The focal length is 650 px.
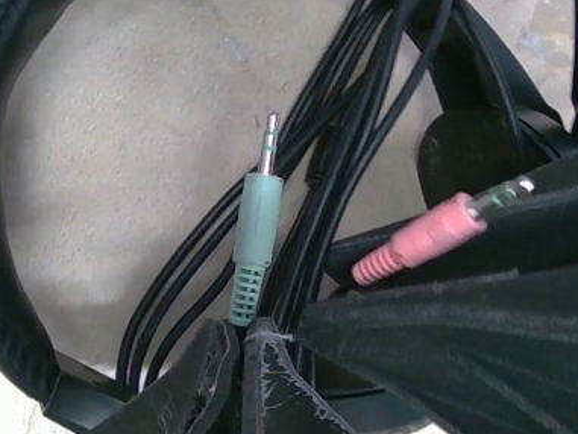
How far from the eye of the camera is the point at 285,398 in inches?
3.69

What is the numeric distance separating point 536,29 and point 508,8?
0.055 feet

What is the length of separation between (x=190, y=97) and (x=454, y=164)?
0.083m

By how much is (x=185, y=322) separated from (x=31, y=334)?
0.053 m

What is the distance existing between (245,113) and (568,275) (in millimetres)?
120

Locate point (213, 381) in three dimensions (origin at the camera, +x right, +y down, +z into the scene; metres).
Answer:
(-0.012, 0.025, 0.100)

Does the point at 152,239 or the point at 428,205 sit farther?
the point at 428,205

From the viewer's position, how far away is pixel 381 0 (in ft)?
0.629

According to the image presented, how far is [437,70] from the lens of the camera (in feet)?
0.654

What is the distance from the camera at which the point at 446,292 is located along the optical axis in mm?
125

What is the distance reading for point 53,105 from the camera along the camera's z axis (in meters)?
0.178

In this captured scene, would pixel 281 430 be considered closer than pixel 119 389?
Yes

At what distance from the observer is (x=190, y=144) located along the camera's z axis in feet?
0.651

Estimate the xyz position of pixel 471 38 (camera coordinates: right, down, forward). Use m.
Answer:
(0.051, -0.050, 0.184)

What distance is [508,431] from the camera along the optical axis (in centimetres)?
13.4

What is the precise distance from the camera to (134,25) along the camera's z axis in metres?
0.185

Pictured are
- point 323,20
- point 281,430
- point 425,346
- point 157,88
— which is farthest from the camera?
point 323,20

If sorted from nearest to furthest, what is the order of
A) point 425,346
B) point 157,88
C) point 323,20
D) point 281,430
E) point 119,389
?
point 281,430 < point 425,346 < point 119,389 < point 157,88 < point 323,20

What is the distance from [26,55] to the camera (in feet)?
0.496

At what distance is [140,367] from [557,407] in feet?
0.376

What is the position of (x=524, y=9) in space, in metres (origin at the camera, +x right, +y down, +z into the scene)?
(0.091, -0.080, 0.253)

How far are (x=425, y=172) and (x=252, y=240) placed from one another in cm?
9.8
